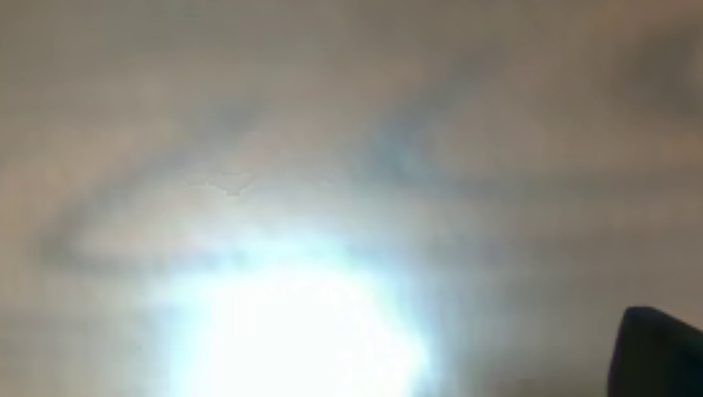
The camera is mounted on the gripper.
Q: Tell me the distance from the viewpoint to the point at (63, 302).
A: Around 0.346 meters.
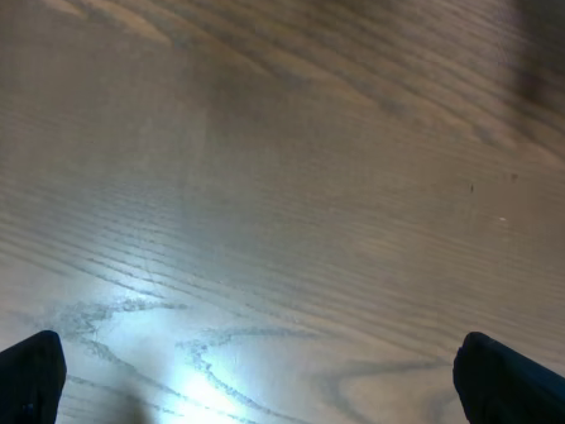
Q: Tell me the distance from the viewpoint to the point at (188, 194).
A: Around 0.301 meters.
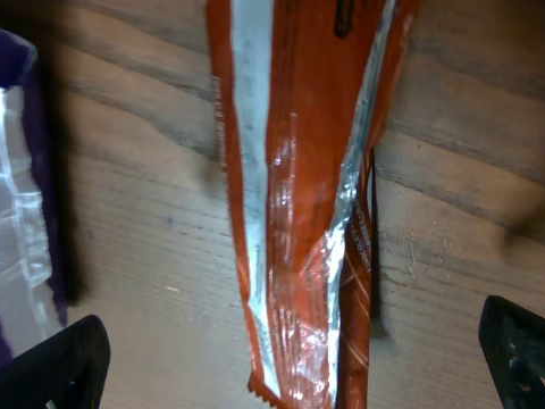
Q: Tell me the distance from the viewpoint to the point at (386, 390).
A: Around 0.151 meters.
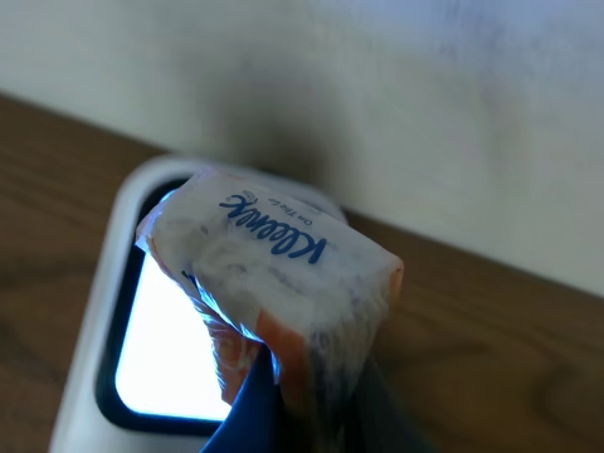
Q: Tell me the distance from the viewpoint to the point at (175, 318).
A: Around 0.129 meters.
